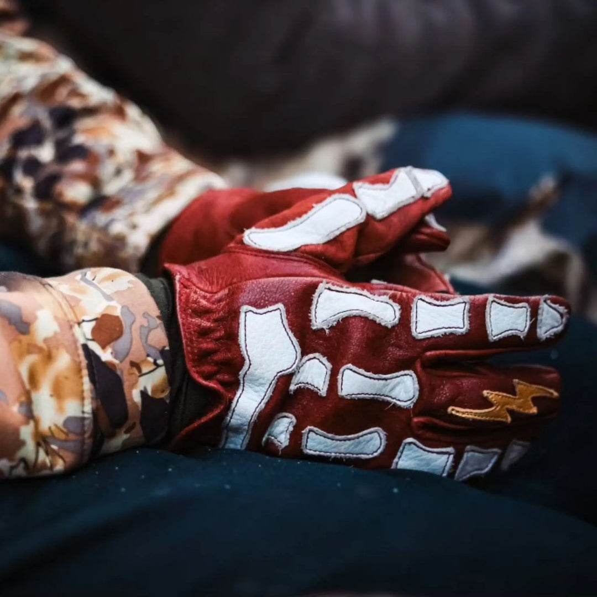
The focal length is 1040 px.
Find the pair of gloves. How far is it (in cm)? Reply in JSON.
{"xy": [351, 331], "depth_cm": 56.9}
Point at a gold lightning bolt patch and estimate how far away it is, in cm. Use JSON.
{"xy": [506, 403], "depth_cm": 58.5}
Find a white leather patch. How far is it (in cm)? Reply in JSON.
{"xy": [258, 368], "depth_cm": 55.3}
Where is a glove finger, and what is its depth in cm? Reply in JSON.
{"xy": [352, 219], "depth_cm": 59.8}
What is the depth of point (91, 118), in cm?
74.5
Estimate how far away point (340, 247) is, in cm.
59.6
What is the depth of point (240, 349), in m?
0.553
